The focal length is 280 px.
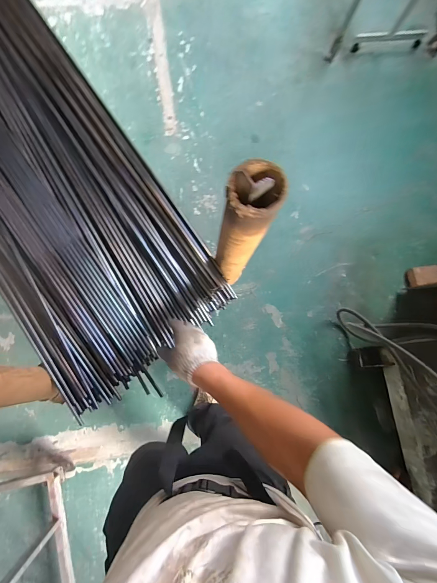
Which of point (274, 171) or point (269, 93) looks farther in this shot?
point (269, 93)

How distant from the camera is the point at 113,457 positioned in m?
1.242

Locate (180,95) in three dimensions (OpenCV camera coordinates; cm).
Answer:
(-23.3, -114.8, 177.2)

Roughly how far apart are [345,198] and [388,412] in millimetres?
1181

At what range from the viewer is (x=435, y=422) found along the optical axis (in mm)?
1211

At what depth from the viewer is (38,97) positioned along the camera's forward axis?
835 mm

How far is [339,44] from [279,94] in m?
0.476

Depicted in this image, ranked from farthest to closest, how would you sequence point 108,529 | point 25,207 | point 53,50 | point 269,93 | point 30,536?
point 269,93
point 30,536
point 53,50
point 25,207
point 108,529

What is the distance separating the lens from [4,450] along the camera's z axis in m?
1.189

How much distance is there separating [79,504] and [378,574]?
4.794 feet

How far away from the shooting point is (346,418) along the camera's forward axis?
56.28 inches

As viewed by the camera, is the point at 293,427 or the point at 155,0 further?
the point at 155,0

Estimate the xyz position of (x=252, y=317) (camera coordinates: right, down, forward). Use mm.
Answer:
(173, 144, 1471)

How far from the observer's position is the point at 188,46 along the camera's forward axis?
1821 millimetres

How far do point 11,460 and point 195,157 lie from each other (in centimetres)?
179.9

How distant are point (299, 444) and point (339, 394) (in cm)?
120.0

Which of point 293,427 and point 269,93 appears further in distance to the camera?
point 269,93

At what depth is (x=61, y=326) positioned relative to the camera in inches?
27.59

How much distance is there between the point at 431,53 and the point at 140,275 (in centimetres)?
256.2

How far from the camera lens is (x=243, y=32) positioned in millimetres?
1891

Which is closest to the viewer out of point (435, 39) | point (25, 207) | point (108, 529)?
point (108, 529)

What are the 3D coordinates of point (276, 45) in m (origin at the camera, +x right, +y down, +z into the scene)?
(0.341, -1.478, 1.884)

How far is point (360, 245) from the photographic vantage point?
1.713m
